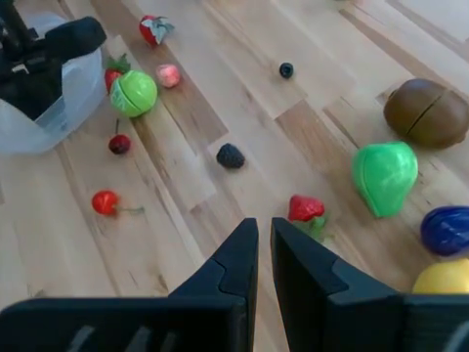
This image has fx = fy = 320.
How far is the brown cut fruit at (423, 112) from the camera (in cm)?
24.8
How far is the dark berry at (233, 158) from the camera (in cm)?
32.0
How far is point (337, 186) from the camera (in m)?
0.289
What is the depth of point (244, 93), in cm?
34.7
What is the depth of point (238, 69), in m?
0.360
